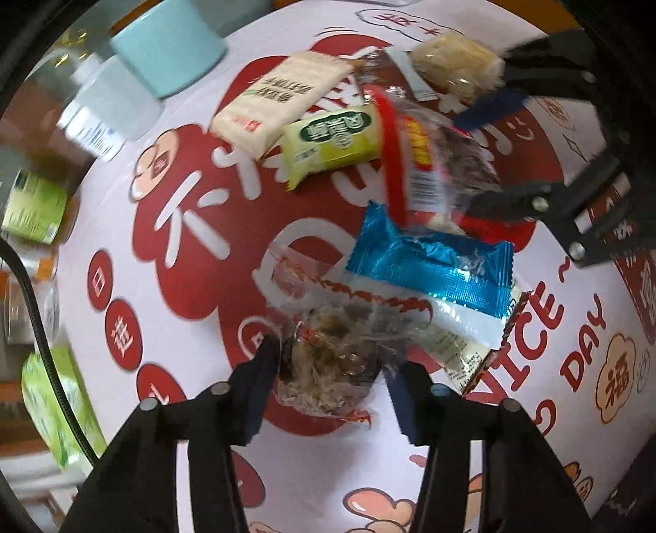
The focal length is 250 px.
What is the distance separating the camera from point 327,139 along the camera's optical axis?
13.2 centimetres

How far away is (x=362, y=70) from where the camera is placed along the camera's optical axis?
0.150 meters

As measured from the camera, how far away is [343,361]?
0.095 metres

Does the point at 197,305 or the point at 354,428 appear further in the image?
the point at 197,305

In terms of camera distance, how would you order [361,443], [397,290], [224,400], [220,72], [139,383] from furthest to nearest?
[220,72] → [139,383] → [361,443] → [397,290] → [224,400]

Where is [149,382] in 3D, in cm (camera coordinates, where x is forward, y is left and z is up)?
(14.2, 13.1, -7.8)

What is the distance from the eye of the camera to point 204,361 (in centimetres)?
13.8

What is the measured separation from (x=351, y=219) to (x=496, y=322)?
3.68 inches

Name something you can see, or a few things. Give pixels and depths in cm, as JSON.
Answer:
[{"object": "blue foil packet", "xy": [431, 262], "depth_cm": 9.7}, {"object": "printed tablecloth", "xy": [197, 335], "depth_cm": 14.2}]

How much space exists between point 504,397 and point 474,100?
0.704 ft

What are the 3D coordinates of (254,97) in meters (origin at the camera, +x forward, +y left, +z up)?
(0.152, 0.055, 0.138)

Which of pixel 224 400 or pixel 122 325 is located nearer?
pixel 224 400

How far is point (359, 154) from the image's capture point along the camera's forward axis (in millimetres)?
132

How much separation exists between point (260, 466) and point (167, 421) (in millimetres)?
92

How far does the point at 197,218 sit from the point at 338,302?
0.120 metres

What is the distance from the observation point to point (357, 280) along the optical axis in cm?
10.3

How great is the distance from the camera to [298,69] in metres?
0.154

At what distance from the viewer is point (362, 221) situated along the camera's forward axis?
139 millimetres
